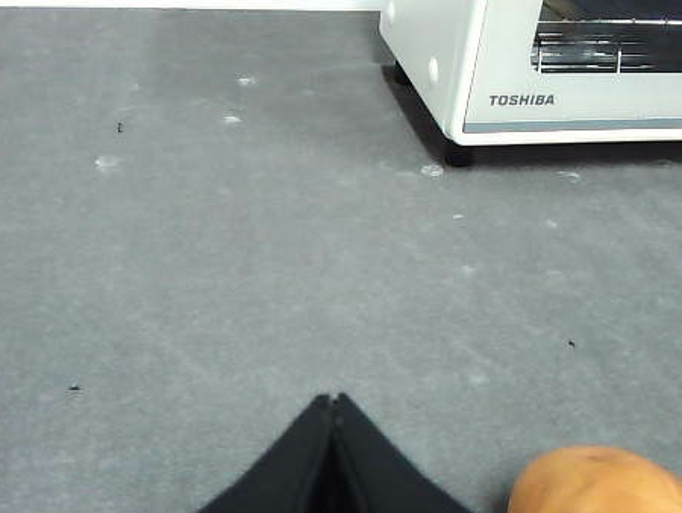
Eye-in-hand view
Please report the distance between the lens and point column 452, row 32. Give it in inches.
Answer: 16.3 in
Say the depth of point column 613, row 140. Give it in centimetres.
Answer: 44.3 cm
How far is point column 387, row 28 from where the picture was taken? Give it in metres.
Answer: 0.562 m
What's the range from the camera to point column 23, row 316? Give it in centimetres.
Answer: 31.2 cm
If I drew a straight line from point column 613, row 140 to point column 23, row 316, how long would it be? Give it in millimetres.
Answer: 357 mm
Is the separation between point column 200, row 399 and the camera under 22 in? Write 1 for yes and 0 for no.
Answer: 1
